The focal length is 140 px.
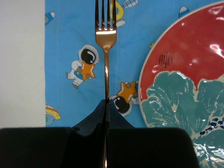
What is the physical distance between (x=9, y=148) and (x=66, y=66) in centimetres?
22.6

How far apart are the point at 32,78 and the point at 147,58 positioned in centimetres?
21.6

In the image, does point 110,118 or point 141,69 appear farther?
point 141,69

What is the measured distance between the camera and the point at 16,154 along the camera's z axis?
30 millimetres

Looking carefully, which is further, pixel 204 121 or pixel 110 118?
pixel 204 121

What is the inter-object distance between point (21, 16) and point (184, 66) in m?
0.296

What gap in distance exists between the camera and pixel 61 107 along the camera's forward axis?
255 mm

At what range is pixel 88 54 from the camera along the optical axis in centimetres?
23.2

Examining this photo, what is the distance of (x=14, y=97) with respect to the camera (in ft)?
0.923

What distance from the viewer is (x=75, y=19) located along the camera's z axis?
9.19 inches

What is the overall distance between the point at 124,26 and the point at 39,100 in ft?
0.672

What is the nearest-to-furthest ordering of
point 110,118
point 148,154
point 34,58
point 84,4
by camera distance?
point 148,154 → point 110,118 → point 84,4 → point 34,58

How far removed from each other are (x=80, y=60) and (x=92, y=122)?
0.168 m

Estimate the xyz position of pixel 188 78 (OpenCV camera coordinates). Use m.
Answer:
(0.102, -0.007, 0.187)

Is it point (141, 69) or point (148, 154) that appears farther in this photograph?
point (141, 69)

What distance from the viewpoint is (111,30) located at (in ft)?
0.508

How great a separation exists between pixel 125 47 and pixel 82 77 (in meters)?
0.087

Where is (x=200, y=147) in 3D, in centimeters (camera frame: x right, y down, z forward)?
(12.0, 8.5, 18.7)

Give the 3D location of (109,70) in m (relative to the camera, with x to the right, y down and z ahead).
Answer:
(-0.004, -0.022, 0.225)

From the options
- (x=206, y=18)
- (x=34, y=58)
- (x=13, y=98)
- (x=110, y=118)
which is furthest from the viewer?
(x=13, y=98)

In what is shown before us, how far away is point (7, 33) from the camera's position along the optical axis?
0.273m

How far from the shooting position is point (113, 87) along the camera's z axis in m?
0.224

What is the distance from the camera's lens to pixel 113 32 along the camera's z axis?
0.154m
